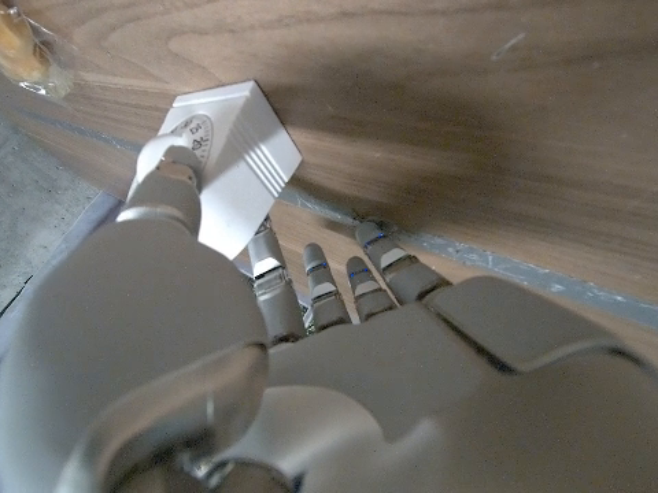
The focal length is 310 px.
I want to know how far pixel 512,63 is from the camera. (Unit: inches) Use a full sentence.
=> Pixel 512,63 sits 3.0 in from the camera.
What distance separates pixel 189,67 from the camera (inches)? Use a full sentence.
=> By my estimate, pixel 189,67 is 5.0 in from the camera.
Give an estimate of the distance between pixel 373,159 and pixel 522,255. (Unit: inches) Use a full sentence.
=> As the crow flies, pixel 373,159 to pixel 522,255 is 2.6 in.
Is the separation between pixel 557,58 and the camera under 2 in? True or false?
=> False
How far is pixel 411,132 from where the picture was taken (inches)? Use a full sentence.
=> The range from the camera to pixel 411,132 is 4.0 in.
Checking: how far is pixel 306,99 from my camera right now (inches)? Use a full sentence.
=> The depth of pixel 306,99 is 4.4 in.
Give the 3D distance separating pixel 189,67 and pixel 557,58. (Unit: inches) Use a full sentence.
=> The 3D distance between pixel 189,67 and pixel 557,58 comes to 4.9 in.
